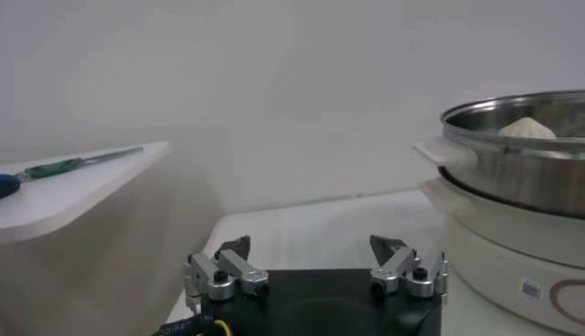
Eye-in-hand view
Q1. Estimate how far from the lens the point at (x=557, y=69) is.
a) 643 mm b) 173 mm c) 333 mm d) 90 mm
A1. a

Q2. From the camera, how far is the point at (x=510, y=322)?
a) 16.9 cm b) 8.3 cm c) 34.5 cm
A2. c

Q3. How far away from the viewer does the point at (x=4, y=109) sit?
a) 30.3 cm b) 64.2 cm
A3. b

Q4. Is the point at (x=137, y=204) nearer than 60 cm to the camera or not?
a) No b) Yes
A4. a

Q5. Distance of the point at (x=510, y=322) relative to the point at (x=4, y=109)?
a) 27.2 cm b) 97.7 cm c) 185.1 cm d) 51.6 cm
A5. b

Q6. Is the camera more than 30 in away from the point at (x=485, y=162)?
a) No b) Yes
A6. a

